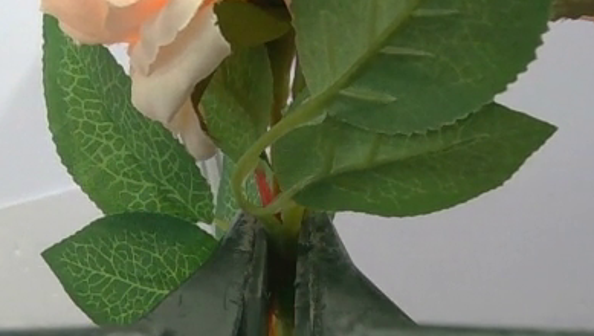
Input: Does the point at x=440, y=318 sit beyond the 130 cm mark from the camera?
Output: No.
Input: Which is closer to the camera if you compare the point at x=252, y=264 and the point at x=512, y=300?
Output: The point at x=252, y=264.
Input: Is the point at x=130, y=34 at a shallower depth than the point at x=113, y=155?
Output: Yes.
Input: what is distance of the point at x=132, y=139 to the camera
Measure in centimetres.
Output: 11.7 cm.
